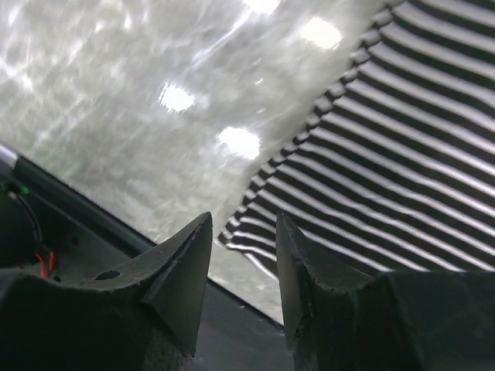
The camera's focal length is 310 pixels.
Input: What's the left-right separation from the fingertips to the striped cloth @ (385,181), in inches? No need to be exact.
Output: right 3 in
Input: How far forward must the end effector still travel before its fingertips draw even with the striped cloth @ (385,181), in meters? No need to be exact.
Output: 0.03 m
